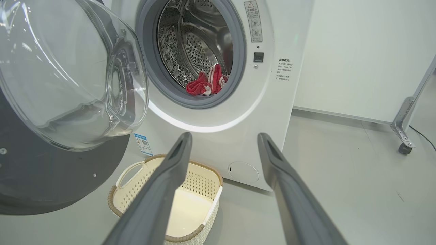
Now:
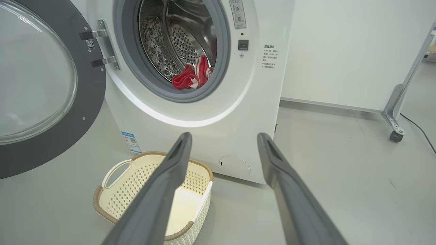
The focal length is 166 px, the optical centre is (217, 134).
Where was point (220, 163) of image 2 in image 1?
[229, 169]
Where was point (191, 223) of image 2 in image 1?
[202, 226]
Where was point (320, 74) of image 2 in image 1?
[330, 84]
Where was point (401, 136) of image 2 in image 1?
[410, 148]
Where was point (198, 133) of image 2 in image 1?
[209, 138]
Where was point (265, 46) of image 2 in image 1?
[280, 59]
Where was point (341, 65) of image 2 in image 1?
[350, 76]
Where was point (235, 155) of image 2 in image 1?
[244, 161]
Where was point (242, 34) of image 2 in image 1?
[257, 47]
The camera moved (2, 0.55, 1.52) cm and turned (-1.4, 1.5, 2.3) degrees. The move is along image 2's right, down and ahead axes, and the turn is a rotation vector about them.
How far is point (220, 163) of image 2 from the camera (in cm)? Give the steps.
Match in image 1: (229, 169)
Lens distortion: small
Without the rotation = (229, 169) rotated by (1.4, -1.5, -2.3) degrees = (226, 164)
Disparity in x = 226 − 220 = 6 px, too small to triangulate
Depth by eye ≈ 56.9 cm
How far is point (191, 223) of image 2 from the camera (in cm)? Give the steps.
Match in image 1: (202, 226)
Lens distortion: small
Without the rotation = (202, 226) rotated by (1.4, -1.5, -2.3) degrees = (201, 222)
Disparity in x = 201 − 191 = 10 px
Pixels from centre = 201 − 217 = -16 px
Depth = (focal length × move right − pixels from centre × move ahead) / disparity = (166 × 2 − (-16) × 1.52) / 10 = (332 − (-24.32)) / 10 = 356.32 / 10 = 35.6 cm
